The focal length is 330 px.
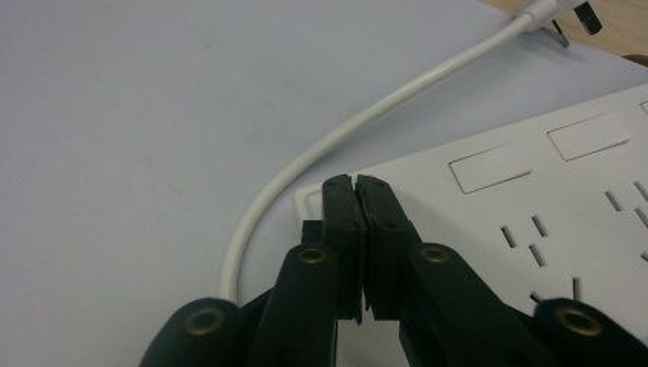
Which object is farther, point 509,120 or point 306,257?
point 509,120

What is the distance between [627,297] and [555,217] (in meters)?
0.032

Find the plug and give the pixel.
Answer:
(544, 9)

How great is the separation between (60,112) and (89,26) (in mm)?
58

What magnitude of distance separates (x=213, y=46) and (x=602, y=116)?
18.8 centimetres

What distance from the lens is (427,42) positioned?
18.3 cm

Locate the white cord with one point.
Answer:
(336, 138)

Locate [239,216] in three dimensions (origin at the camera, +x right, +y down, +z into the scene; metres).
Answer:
(-0.037, 0.015, 0.148)

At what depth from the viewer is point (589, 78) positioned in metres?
0.173

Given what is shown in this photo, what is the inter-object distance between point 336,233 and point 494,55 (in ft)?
0.516

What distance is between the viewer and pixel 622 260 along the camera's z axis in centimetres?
11.4

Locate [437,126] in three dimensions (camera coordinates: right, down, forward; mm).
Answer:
(56, -28, 163)

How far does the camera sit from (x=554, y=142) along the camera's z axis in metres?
0.131

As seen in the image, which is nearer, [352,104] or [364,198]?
[364,198]

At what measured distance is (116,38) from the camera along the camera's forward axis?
0.609ft

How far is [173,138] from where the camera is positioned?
162 mm

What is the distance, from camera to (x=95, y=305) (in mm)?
134

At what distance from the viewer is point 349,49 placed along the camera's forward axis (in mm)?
181

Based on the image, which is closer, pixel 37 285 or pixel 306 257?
pixel 306 257
